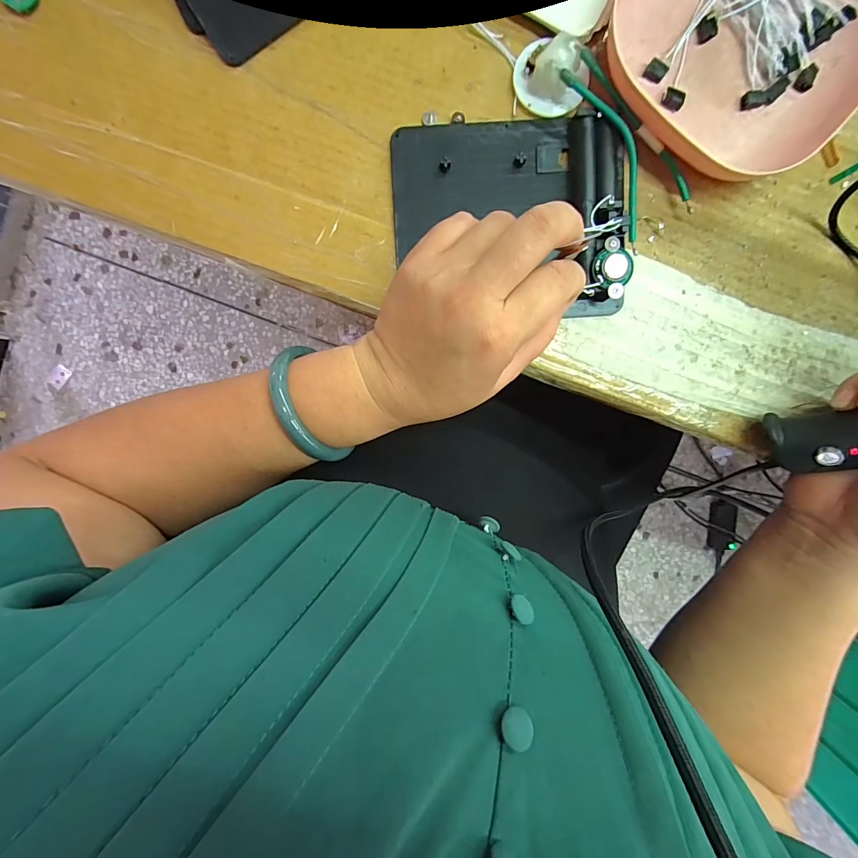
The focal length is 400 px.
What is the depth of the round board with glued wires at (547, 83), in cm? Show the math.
Edge pixels: (558, 34), (558, 117)
True span ≈ 4.5 cm
Span in pixels = 117 - 34 = 83 px
Distance from the camera = focal length × true span / span in pixels = 400 × 4.5 / 83 = 21.7 cm
